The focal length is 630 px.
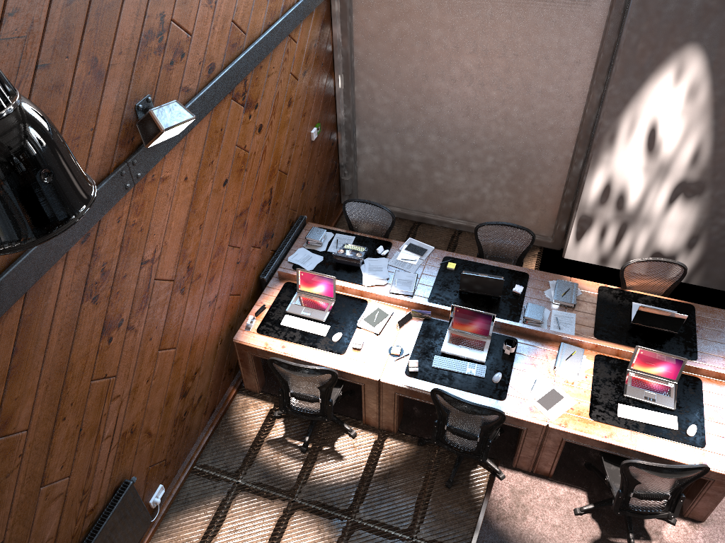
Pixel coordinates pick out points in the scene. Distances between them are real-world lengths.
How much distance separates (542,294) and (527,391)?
1.15 m

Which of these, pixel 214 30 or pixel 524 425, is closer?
pixel 214 30

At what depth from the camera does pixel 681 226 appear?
6.38m

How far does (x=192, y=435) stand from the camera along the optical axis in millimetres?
5454

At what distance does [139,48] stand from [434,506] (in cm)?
406

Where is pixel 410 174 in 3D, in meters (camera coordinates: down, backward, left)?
(-1.16, -7.48, -0.57)

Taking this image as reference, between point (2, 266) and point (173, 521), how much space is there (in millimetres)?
2914

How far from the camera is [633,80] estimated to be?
5583 mm

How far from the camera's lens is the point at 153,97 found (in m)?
3.93

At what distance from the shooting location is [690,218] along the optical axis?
247 inches

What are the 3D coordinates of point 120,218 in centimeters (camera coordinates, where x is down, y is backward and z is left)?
(-33, -388, 149)

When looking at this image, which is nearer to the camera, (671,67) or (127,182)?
(127,182)

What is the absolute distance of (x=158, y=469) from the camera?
5028mm

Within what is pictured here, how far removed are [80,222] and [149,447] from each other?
82.5 inches

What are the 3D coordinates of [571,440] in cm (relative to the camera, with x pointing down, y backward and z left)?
(132, -489, -163)

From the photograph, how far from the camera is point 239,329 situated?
222 inches

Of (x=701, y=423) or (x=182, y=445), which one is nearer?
(x=701, y=423)

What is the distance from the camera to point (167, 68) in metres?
4.00

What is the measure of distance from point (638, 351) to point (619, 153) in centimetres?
207

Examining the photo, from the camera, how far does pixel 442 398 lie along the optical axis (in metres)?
4.75

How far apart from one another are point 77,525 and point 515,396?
10.9 ft

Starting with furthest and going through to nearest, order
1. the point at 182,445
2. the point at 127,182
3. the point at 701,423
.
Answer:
1. the point at 182,445
2. the point at 701,423
3. the point at 127,182

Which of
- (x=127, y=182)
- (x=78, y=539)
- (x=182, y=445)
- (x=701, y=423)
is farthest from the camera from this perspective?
(x=182, y=445)
